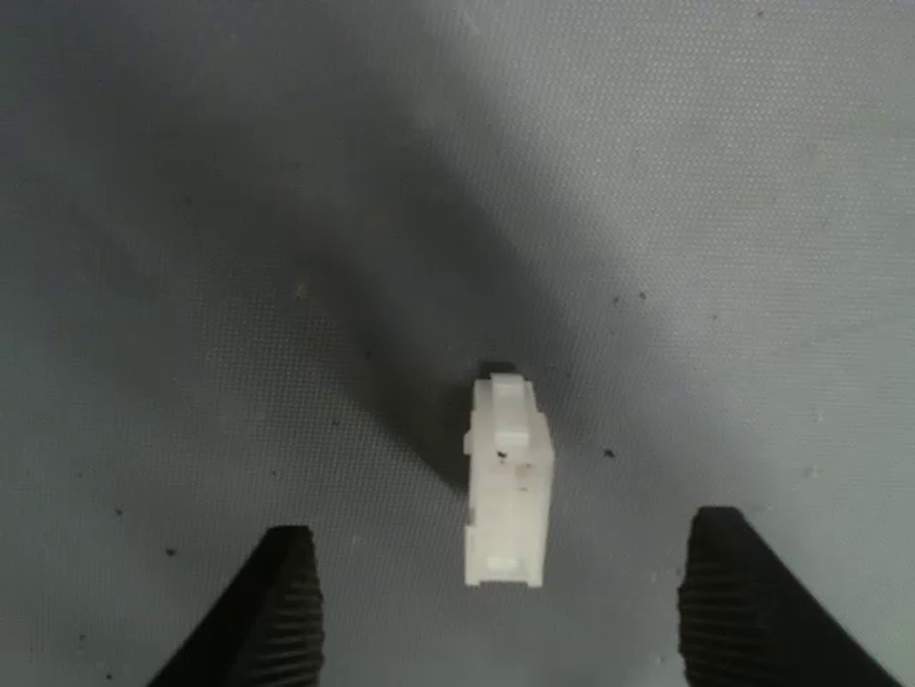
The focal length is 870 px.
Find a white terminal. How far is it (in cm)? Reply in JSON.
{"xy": [506, 442], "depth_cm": 12.9}
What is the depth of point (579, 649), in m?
0.133
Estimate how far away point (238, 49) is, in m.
0.128
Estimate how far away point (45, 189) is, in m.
0.137
